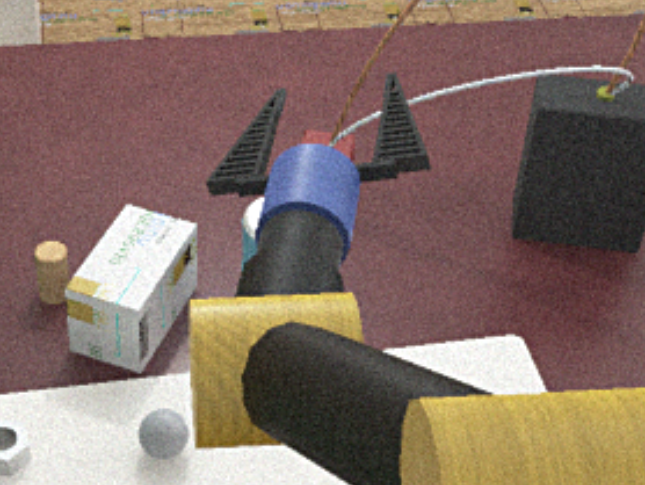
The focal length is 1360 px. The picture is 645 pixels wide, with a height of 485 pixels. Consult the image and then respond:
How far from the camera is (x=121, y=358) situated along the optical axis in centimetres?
113.1

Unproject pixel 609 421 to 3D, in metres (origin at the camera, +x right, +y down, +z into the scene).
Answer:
(0.098, 0.061, 0.473)

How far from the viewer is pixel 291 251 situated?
755 millimetres

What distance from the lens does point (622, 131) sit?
1.196 metres

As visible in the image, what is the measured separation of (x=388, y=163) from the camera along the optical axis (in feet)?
2.777

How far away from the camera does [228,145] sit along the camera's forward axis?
1.375 metres

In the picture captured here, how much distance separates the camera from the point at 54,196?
1300 millimetres

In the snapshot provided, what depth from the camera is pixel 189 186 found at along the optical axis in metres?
1.322

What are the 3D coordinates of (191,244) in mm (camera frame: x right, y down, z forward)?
(-113, 2, 1171)

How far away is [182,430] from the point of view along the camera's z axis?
104.9cm

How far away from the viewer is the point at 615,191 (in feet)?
4.069

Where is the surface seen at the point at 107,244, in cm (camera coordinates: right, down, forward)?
(-18.1, 0.2, 114.3)
